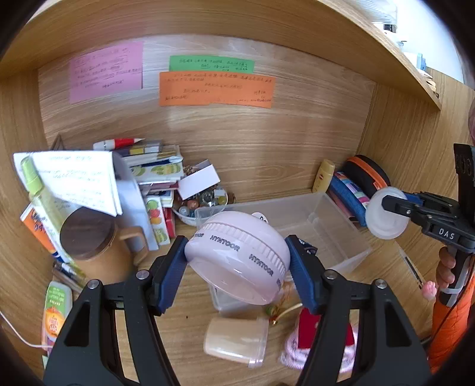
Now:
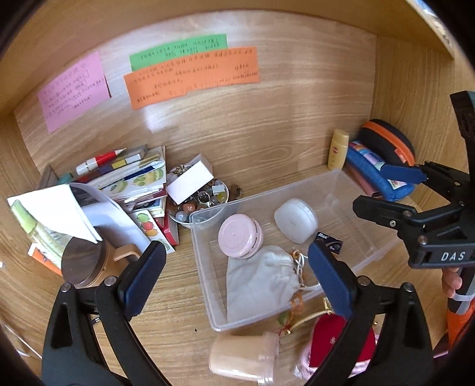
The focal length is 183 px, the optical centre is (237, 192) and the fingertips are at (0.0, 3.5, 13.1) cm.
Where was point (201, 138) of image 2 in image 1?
[212, 146]
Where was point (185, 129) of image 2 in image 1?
[200, 134]
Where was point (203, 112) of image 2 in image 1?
[219, 124]
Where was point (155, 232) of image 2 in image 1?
[159, 221]
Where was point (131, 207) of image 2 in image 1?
[146, 192]
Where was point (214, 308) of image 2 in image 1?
[216, 289]
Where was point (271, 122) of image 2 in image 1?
[272, 144]
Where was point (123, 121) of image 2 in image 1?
[146, 113]
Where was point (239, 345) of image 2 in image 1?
[234, 326]
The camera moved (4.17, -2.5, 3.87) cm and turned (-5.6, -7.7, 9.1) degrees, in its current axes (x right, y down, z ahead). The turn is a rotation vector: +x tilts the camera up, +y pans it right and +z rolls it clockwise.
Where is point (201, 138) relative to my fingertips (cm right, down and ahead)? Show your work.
Match in image 1: (212, 146)
Lens distortion: small
Without the rotation = (212, 146) rotated by (5.6, 7.7, -9.1) degrees = (228, 130)
Parallax in x = 228 − 201 = 27 px
Pixels from centre = 228 − 237 = -9 px
Depth = (focal length × move right − pixels from centre × move ahead) ÷ parallax = (183 × 4.17 − (-9) × 3.87) ÷ 27 = (763.11 − (-34.83)) ÷ 27 = 797.94 ÷ 27 = 29.6 cm
Right of the camera ≈ -6.1 cm
Down from the camera ≈ -9.2 cm
Offset = (right, down, depth) − fingertips = (-6.1, -9.2, 29.6) − (0.0, 3.5, 13.1) = (-6.1, -12.7, 16.5) cm
If I closed now, would that point be between the fingertips? no
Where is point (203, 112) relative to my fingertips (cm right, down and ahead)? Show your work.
Match in image 1: (219, 124)
Lens distortion: small
Without the rotation = (219, 124) rotated by (5.6, 7.7, -9.1) degrees = (231, 105)
Parallax in x = 231 − 203 = 28 px
Pixels from centre = 231 − 237 = -6 px
Depth = (focal length × move right − pixels from centre × move ahead) ÷ parallax = (183 × 4.17 − (-6) × 3.87) ÷ 28 = (763.11 − (-23.22)) ÷ 28 = 786.33 ÷ 28 = 28.1 cm
Right of the camera ≈ -5.6 cm
Down from the camera ≈ -13.2 cm
Offset = (right, down, depth) − fingertips = (-5.6, -13.2, 28.1) − (0.0, 3.5, 13.1) = (-5.6, -16.7, 15.0) cm
If I closed now, would that point be between the fingertips? no
